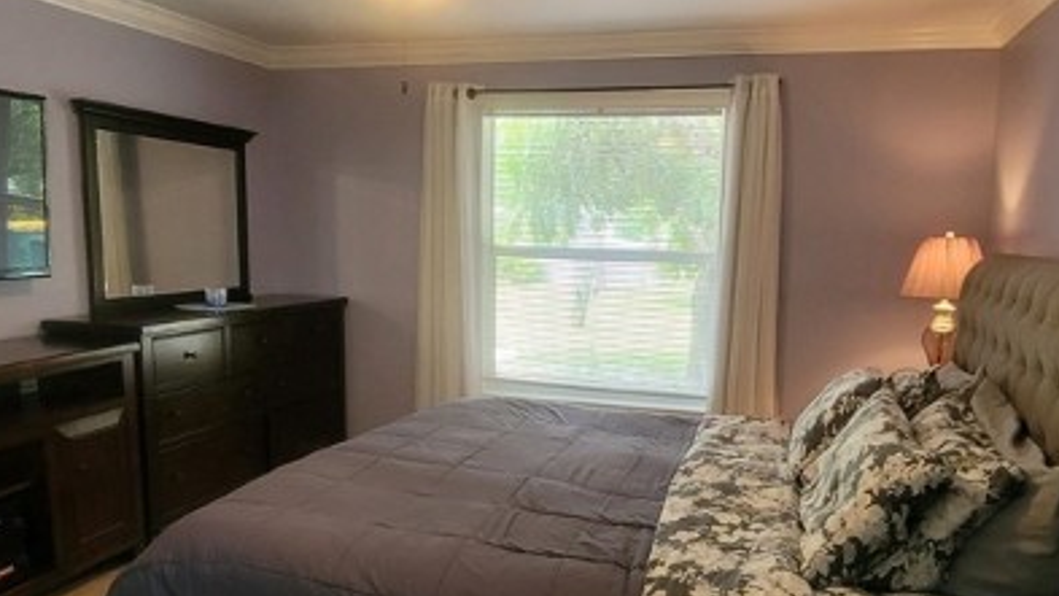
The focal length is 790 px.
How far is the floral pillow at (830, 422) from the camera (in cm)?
236.5
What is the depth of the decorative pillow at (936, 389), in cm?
234.1
